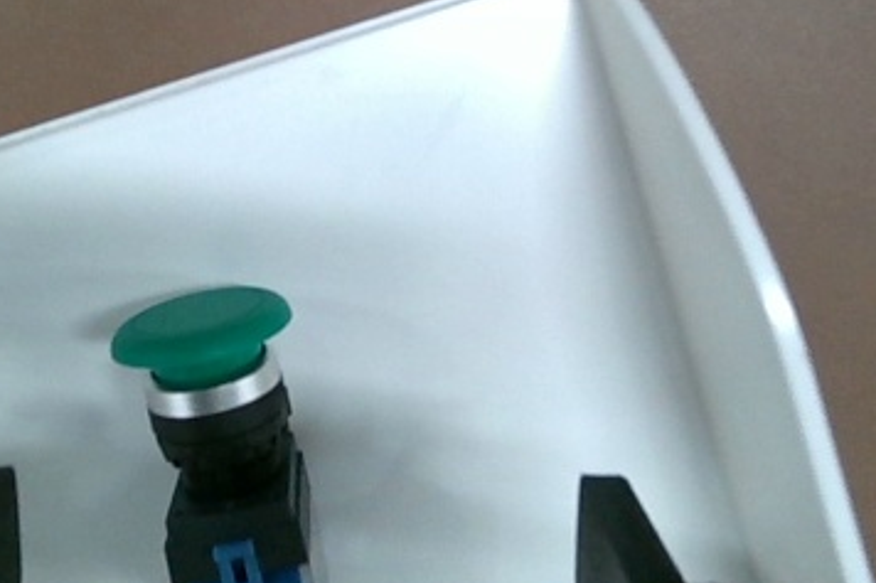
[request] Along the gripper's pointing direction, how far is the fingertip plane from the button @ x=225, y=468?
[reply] 2 inches.
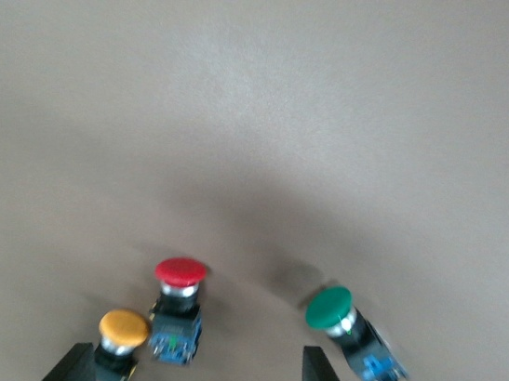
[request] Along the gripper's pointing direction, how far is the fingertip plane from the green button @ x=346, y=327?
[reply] 3 inches.
